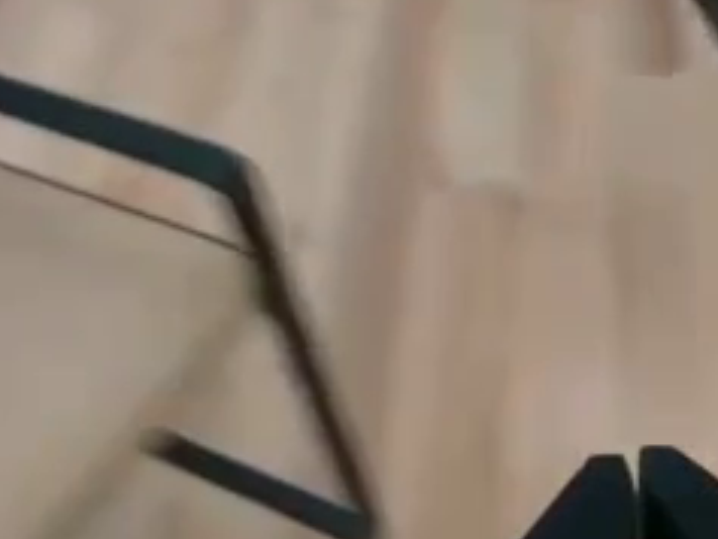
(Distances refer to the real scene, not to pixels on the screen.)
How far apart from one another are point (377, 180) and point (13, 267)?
24.2cm

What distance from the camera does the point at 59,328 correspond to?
0.812 ft

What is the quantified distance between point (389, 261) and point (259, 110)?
13.5cm

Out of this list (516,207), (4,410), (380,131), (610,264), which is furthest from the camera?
(380,131)

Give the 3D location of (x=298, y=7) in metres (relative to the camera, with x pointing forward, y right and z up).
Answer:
(0.590, -0.032, 0.151)

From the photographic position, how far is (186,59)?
57.2 cm

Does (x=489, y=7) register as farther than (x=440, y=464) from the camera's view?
Yes

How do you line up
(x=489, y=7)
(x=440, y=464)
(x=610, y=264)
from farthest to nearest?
(x=489, y=7) > (x=610, y=264) > (x=440, y=464)

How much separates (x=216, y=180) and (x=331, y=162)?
277 millimetres

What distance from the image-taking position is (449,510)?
35.9 cm

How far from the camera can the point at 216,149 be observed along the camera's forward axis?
8.95 inches

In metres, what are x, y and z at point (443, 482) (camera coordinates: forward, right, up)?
(0.367, 0.033, -0.080)

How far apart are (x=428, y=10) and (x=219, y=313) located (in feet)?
1.217

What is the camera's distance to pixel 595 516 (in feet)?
0.270

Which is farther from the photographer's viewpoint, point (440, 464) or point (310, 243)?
point (310, 243)

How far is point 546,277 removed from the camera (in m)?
0.423

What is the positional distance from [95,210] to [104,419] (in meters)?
0.069

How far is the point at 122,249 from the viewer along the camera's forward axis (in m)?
0.262

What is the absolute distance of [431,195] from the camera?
1.538ft

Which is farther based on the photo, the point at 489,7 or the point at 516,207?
the point at 489,7

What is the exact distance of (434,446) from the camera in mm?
378

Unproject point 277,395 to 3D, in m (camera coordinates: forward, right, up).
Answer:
(0.409, -0.031, -0.051)

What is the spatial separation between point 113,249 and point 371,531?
153 millimetres
